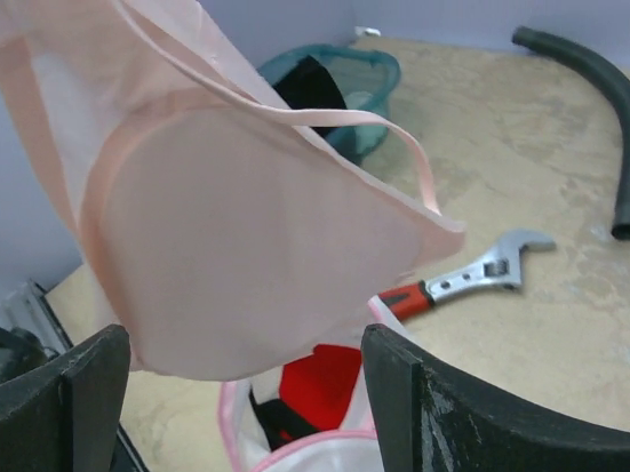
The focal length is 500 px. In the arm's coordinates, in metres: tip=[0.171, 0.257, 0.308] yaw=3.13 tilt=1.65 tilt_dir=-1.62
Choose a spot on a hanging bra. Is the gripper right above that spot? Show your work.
Hanging bra: pixel (249, 252)
Going straight down, the gripper lands: below the picture
Error right in the picture: about -0.007 m
Error up in the picture: about 0.058 m
Picture right, in the arm's axes = (cos(yaw), sin(yaw)) = (cos(3.13), sin(3.13)) = (-1.000, 0.012)
Picture up, in the arm's axes = (-sin(yaw), cos(yaw)) = (-0.012, -1.000)
Move = error right * picture right + error up * picture up = -0.007 * (-1.000, 0.012) + 0.058 * (-0.012, -1.000) = (0.006, -0.058) m
Goal = tip + move = (0.171, 0.257) + (0.006, -0.058) = (0.177, 0.199) m
Distance to move = sqrt(0.006^2 + (-0.058)^2) = 0.058 m
Lined up (within 0.02 m)? 0.058 >= 0.02, so no
